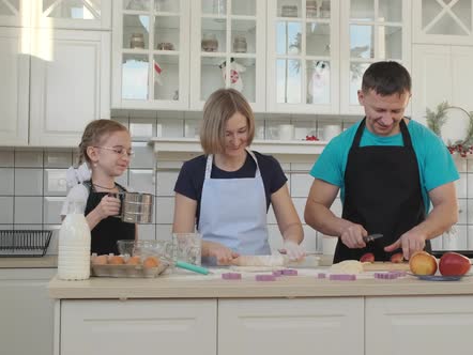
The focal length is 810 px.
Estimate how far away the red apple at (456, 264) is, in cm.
189.6
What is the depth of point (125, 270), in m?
1.862
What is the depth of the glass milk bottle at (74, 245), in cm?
180.0
